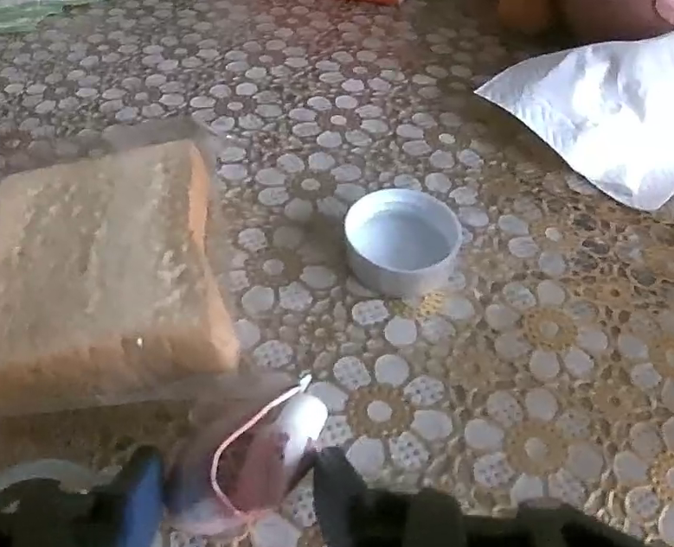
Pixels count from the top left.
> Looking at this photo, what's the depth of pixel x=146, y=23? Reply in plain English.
Its depth is about 35.5 centimeters.
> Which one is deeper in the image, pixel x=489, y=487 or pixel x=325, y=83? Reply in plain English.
The more distant is pixel x=325, y=83.
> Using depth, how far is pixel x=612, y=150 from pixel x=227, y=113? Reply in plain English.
roughly 17.4 centimeters
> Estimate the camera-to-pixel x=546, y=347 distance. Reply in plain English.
I'd say 20.6 centimeters.
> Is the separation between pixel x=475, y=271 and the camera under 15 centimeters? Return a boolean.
false
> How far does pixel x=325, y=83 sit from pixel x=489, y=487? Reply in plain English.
approx 20.8 centimeters
